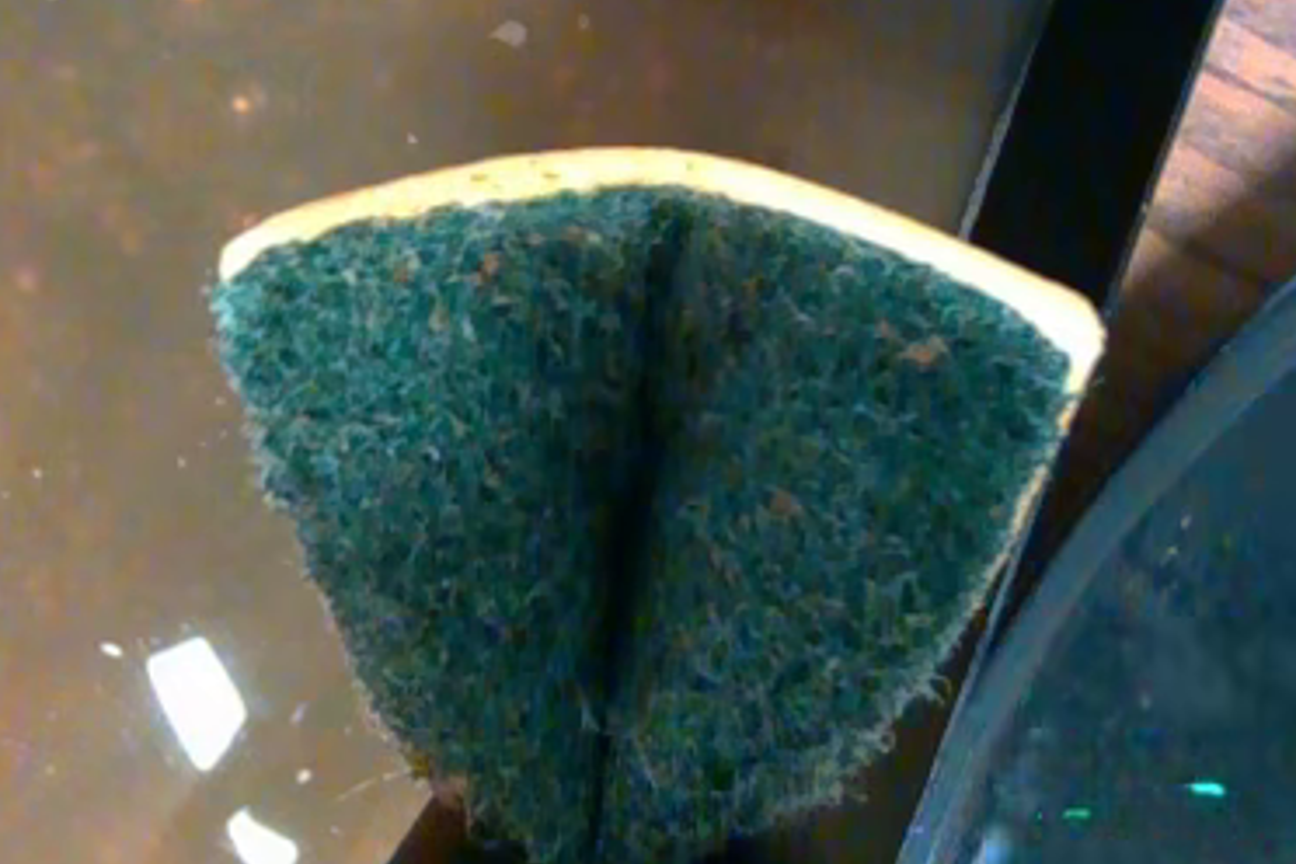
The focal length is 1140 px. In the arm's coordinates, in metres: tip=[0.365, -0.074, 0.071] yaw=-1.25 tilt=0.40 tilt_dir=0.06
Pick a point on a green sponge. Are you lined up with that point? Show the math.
Green sponge: pixel (660, 402)
Spot straight below the gripper: (595, 753)
Offset right in the picture ≈ 0.001 m
Offset up in the picture ≈ 0.032 m
Picture right, in the arm's axes = (cos(yaw), sin(yaw)) = (cos(-1.25), sin(-1.25)) = (0.315, -0.949)
Picture up, in the arm's axes = (-sin(yaw), cos(yaw)) = (0.949, 0.315)
Move = offset right * picture right + offset up * picture up = 0.001 * (0.315, -0.949) + 0.032 * (0.949, 0.315) = (0.031, 0.009) m
Goal = tip + move = (0.365, -0.074) + (0.031, 0.009) = (0.396, -0.065) m
Length of the move = sqrt(0.031^2 + 0.009^2) = 0.032 m
Lined up (within 0.02 m)? 0.032 >= 0.02, so no
